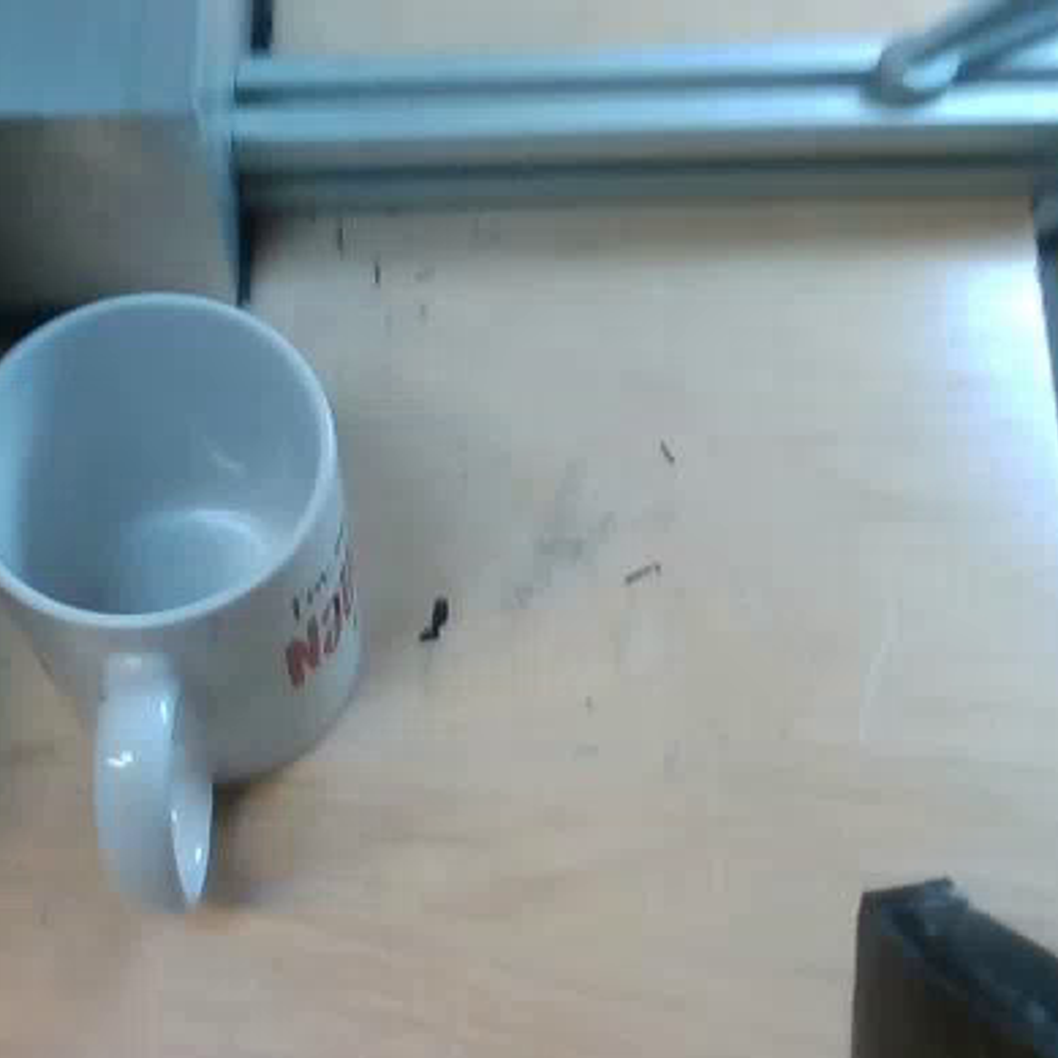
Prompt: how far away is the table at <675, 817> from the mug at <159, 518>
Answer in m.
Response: Somewhere around 0.151 m.

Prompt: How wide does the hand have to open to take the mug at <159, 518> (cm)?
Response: Maybe 7.2 cm.

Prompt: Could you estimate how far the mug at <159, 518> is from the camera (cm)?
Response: Somewhere near 42.9 cm.

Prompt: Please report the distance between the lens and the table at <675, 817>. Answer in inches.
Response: Roughly 16.1 in from the viewpoint.

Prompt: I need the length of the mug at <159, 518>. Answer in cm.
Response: Estimated 12.2 cm.

